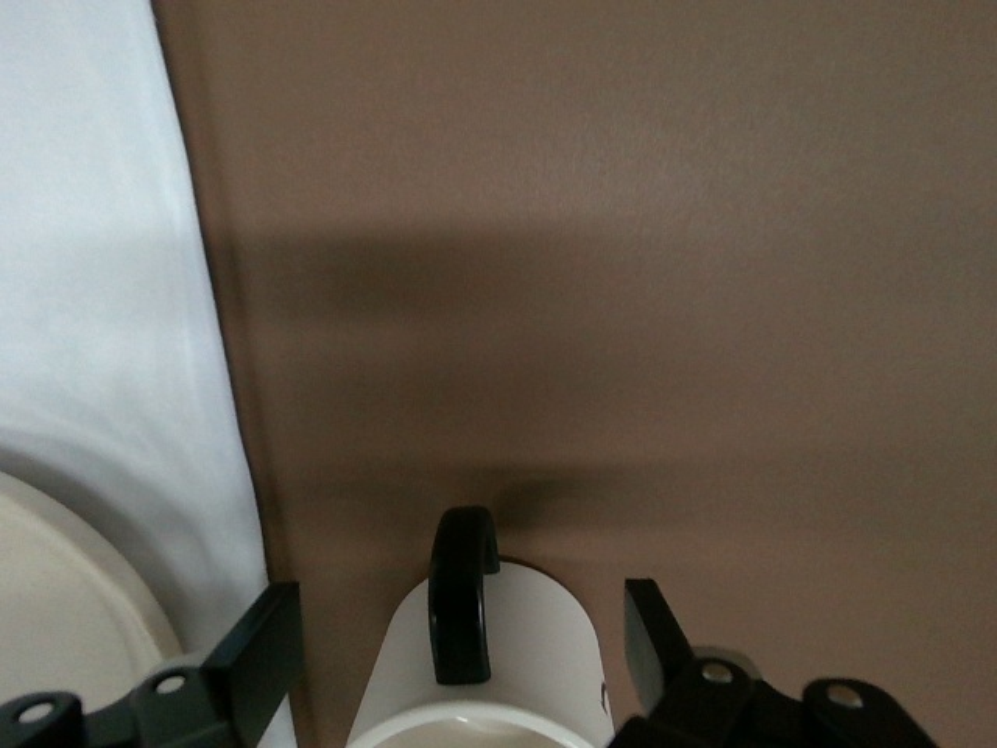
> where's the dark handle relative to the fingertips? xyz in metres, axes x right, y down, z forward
(-0.001, 0.002, 0.007)
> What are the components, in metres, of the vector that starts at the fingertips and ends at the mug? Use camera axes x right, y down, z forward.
(0.017, 0.029, 0.028)
